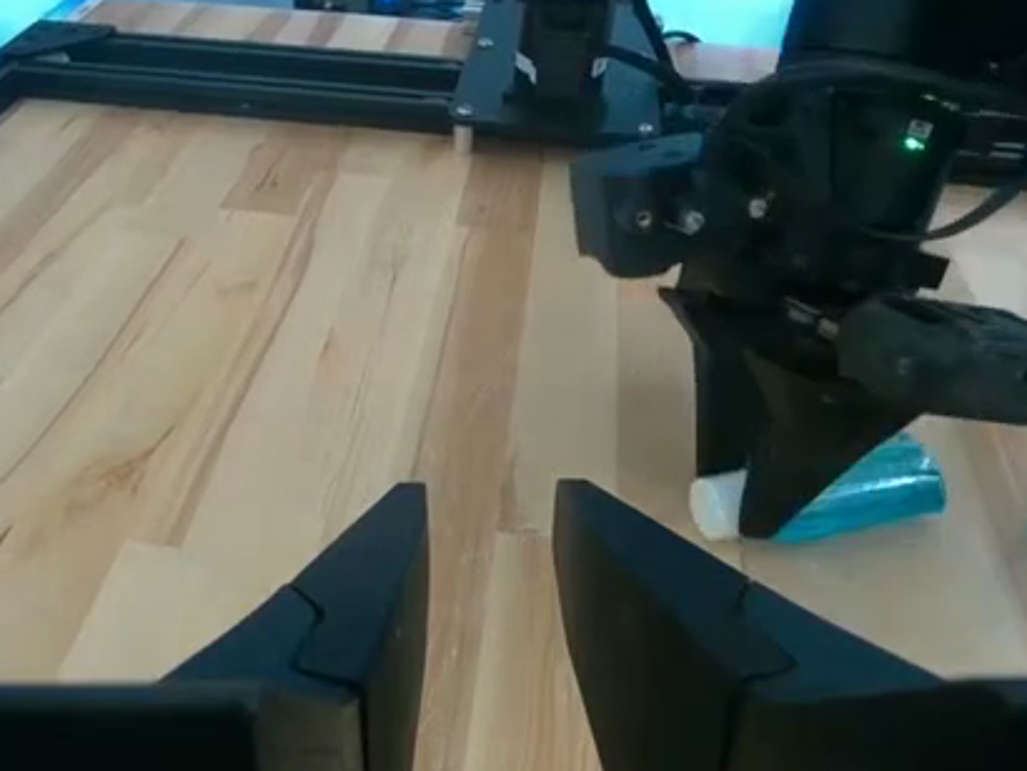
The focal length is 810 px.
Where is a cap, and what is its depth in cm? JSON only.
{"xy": [715, 491], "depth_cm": 29.6}
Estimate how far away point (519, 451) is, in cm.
32.5
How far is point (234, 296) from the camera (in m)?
0.394
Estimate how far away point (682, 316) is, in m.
0.304
